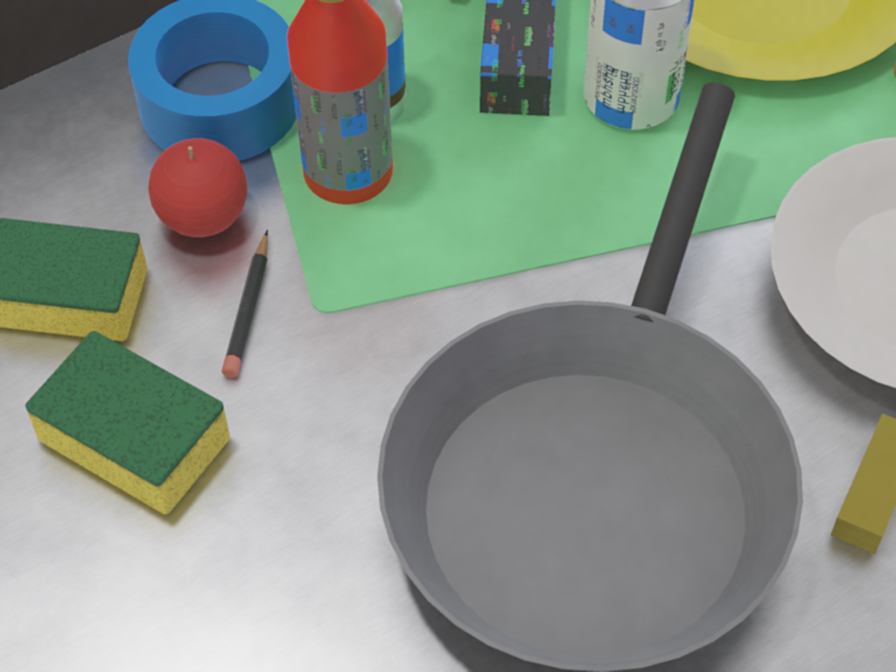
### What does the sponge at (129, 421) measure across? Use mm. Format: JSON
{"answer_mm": 72}

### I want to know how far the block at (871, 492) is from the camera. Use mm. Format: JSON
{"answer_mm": 1013}

